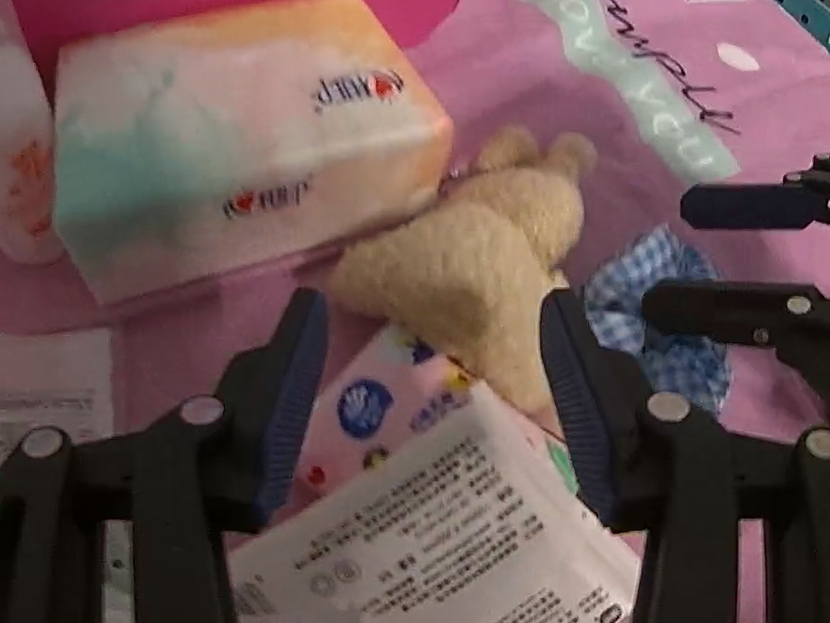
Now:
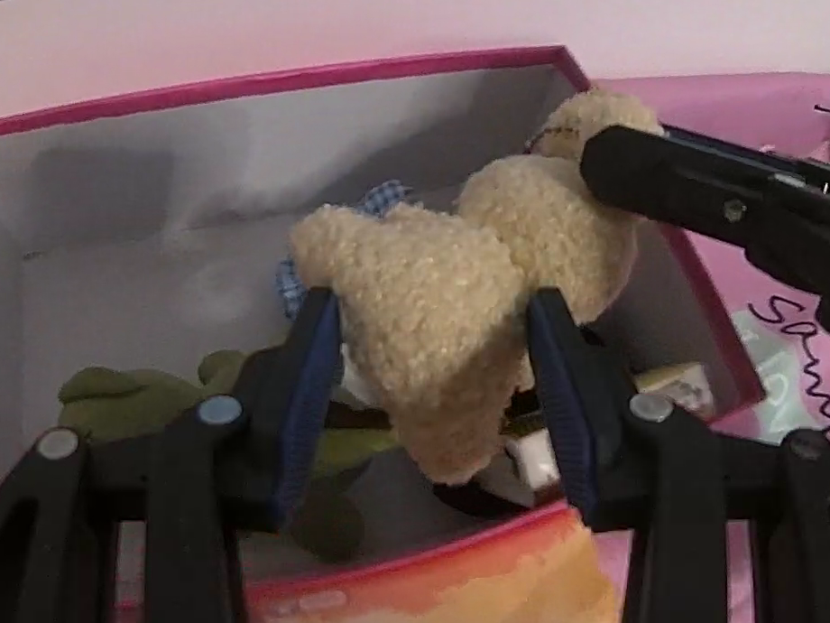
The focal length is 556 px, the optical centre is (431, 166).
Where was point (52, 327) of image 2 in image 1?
out of view
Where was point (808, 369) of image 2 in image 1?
[616, 11]
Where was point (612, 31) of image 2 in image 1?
out of view
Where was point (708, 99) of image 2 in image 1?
out of view
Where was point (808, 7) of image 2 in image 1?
out of view
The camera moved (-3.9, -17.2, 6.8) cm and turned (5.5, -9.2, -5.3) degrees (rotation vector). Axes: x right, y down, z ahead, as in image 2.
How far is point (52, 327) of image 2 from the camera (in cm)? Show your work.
Match in image 1: out of view, so can't triangulate
Estimated depth ≈ 21.2 cm
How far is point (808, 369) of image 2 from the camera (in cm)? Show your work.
Match in image 1: (616, 11)
Lens distortion: too large to triangulate
Estimated depth ≈ 25.0 cm
